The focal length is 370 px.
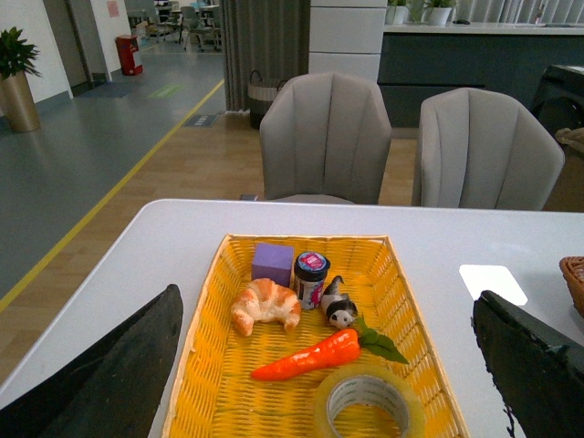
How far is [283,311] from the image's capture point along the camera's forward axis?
0.502 metres

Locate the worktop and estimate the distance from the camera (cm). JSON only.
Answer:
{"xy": [174, 246], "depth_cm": 71.4}

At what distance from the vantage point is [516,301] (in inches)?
23.12

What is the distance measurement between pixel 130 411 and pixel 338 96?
1.163 metres

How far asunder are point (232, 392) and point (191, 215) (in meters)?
0.472

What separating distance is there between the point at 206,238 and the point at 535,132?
0.971 metres

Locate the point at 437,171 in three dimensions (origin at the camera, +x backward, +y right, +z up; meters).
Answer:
(-1.038, 0.418, 0.151)

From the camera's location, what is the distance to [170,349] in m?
0.092

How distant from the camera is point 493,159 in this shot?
1.082 meters

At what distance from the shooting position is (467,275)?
0.645 metres

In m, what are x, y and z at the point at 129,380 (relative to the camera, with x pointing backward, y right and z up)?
(-0.073, -0.033, -0.032)

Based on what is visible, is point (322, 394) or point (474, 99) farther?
point (474, 99)

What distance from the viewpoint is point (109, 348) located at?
0.073 meters

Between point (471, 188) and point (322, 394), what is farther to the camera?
point (471, 188)

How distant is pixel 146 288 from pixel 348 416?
0.382 metres

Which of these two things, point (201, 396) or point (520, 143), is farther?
point (520, 143)

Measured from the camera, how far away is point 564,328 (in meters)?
0.540

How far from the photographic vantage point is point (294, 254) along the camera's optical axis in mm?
611
